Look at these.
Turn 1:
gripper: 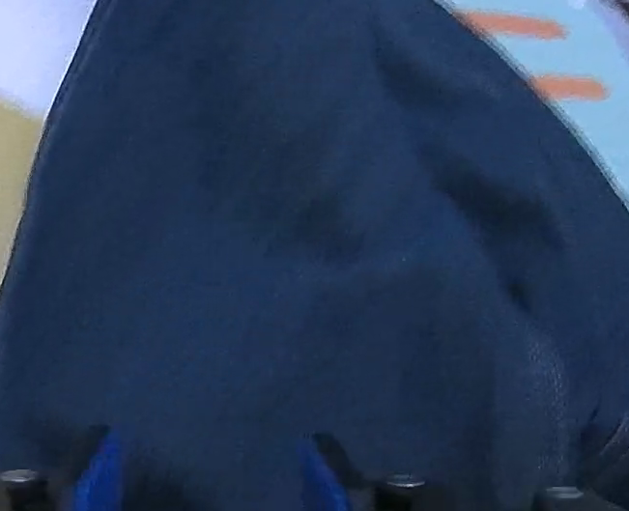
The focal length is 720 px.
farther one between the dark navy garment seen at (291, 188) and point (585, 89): Point (585, 89).
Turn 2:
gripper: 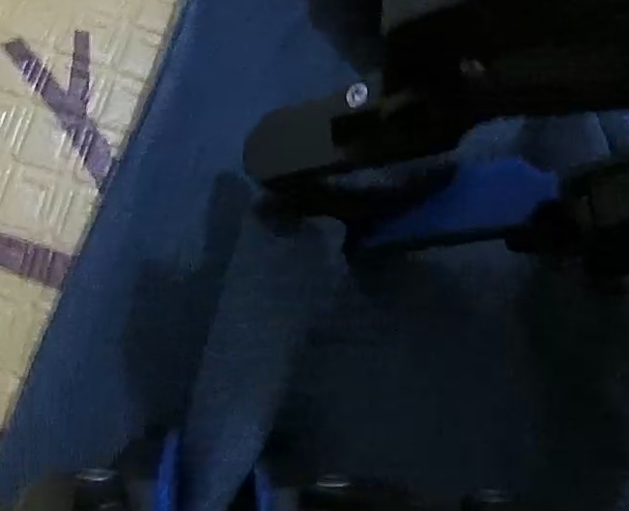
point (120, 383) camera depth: 5.4in.
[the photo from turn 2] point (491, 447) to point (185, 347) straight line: 3.1in.
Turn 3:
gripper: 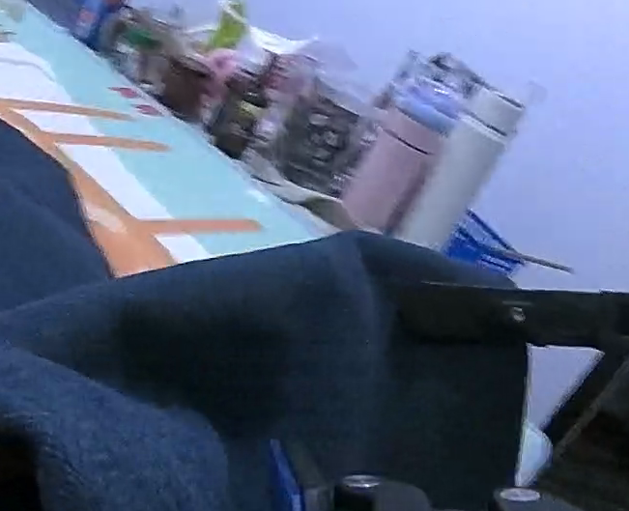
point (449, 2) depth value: 61.4in.
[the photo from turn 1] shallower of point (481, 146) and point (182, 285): Point (182, 285).
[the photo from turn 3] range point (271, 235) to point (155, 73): 14.9in.
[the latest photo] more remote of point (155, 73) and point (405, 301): Point (155, 73).
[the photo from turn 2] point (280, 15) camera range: 8.3in.
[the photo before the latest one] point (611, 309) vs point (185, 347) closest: Point (185, 347).
